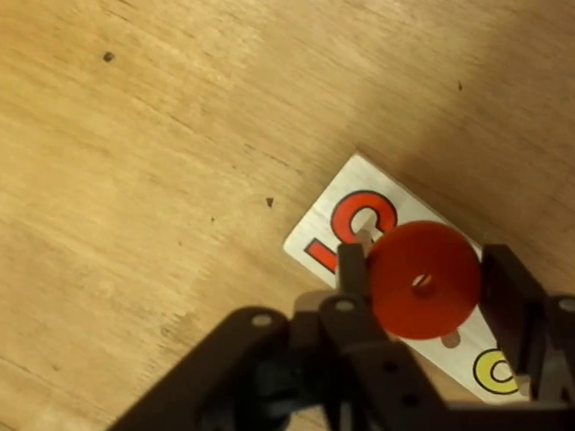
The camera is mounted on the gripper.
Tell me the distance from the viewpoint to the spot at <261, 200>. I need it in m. 0.249 meters
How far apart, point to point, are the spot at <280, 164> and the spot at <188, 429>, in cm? 16.4 centimeters
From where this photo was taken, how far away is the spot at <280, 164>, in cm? 24.3 centimeters
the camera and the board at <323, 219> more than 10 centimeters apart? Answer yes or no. yes
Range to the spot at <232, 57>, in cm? 23.4 centimeters
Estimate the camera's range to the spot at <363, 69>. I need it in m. 0.227 meters
